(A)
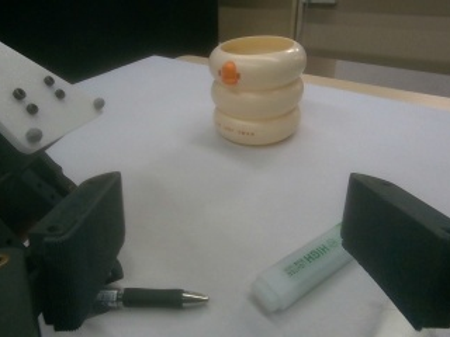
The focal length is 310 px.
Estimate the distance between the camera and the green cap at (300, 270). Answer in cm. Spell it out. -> Nineteen centimetres
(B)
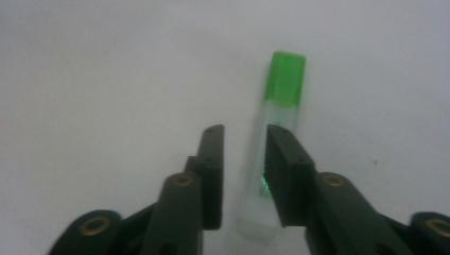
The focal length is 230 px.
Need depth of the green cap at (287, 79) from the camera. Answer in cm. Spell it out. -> Fifteen centimetres
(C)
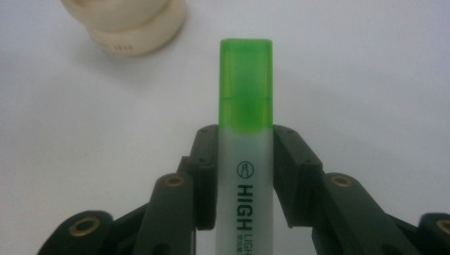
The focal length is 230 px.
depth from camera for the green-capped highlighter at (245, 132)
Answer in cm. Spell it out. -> Eight centimetres
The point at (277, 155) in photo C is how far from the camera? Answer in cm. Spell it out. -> Nine centimetres
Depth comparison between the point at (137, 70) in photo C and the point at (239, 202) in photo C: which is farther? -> The point at (137, 70) in photo C
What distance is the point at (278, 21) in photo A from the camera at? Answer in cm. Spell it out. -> One hundred seventy-six centimetres
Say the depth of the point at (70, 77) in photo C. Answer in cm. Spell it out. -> Twenty-four centimetres
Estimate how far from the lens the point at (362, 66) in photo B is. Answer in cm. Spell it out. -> Seventeen centimetres
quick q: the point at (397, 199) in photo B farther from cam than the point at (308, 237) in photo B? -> Yes
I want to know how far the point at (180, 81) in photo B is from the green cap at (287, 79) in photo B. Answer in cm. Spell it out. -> Eight centimetres
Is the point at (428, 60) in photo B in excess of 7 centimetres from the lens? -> Yes
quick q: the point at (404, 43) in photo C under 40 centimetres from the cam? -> Yes
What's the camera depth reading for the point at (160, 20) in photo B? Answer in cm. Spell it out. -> Nineteen centimetres
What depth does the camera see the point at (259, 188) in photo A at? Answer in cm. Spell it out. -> Twenty-eight centimetres
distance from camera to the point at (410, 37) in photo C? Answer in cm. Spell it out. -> Twenty centimetres
